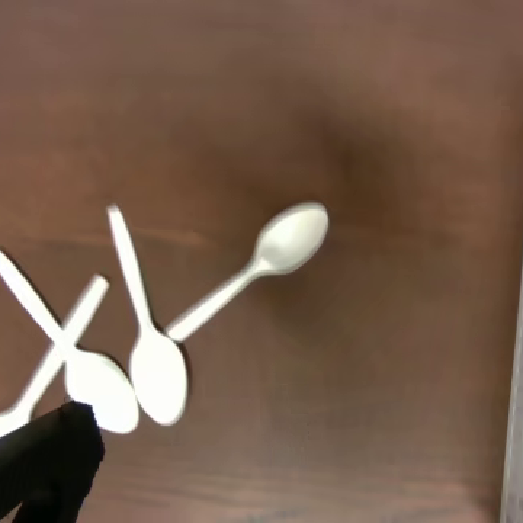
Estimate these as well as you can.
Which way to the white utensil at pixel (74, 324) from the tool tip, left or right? Left.
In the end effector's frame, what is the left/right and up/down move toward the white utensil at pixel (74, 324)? Left: 6.8 in, down: 4.6 in.
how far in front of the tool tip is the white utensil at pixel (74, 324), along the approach 8.4 in.
